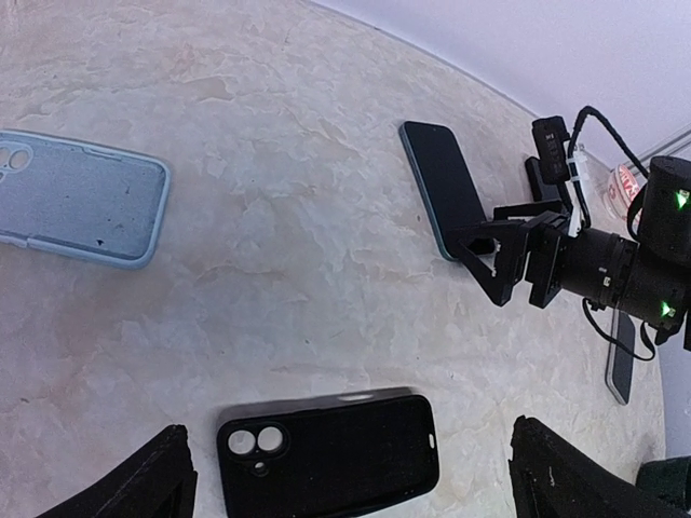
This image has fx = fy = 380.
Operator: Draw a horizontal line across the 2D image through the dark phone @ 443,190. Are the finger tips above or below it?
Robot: below
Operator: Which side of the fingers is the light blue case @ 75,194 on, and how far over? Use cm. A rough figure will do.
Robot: left 18cm
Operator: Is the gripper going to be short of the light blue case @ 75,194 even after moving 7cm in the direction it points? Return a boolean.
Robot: true
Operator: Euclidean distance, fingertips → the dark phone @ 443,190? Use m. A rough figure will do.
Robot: approx. 0.30m
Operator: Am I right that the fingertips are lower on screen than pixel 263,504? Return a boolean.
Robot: false
